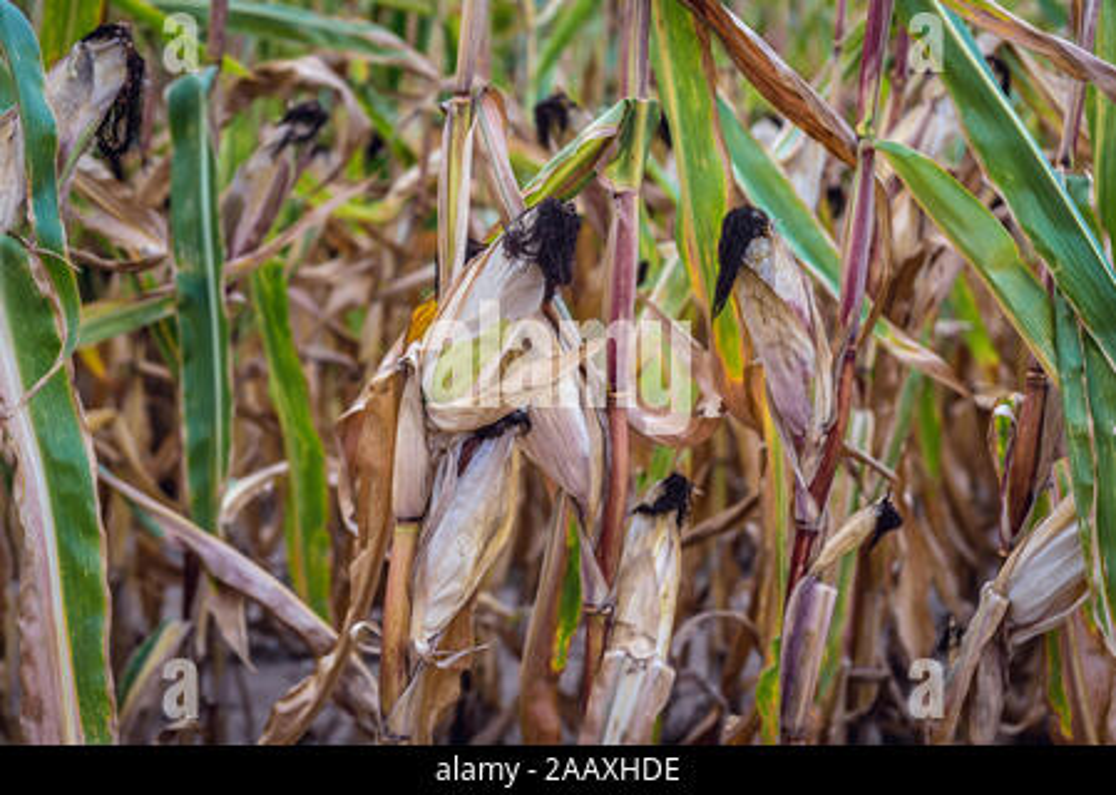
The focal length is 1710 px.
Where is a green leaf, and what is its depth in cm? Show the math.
Position in the image: (197, 299)
Opposite edges: (187, 75), (212, 527)
Apparent size = sqrt((212 - 187)^2 + (527 - 75)^2) = 453 px
Real size ≈ 44.8 cm
Depth = focal length * real size / apparent size = 1710 * 44.8 / 453 = 169.1 cm
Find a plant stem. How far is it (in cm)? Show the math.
Position in the image: (396, 614)
Opposite edges: (388, 714), (403, 522)
Apparent size = sqrt((403 - 388)^2 + (714 - 522)^2) = 193 px
Real size ≈ 15.1 cm
Depth = focal length * real size / apparent size = 1710 * 15.1 / 193 = 133.8 cm
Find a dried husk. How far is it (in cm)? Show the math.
Position in the image: (640, 629)
Opposite edges: (615, 744), (662, 485)
Apparent size = sqrt((662 - 615)^2 + (744 - 485)^2) = 263 px
Real size ≈ 20.9 cm
Depth = focal length * real size / apparent size = 1710 * 20.9 / 263 = 135.9 cm
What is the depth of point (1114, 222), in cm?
147.5
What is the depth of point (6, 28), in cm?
133.9
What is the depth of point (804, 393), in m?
1.391
